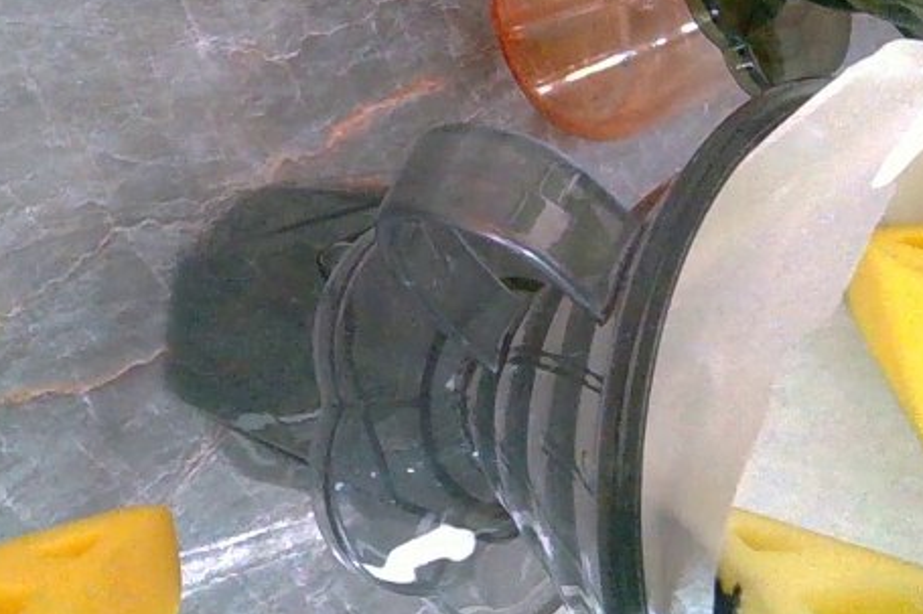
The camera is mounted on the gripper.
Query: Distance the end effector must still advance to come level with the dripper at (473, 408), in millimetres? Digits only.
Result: 55
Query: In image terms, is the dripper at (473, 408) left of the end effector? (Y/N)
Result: N
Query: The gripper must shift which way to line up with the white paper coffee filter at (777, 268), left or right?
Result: right
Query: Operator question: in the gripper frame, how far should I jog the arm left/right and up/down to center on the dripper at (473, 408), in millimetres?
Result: right by 12; down by 23
